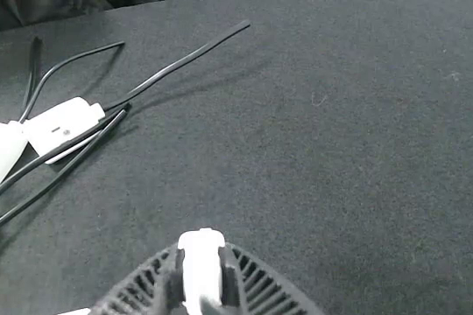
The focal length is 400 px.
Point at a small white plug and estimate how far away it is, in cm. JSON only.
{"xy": [200, 284], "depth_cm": 12.1}
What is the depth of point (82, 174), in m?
0.280
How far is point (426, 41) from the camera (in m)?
0.290
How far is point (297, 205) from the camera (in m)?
0.236
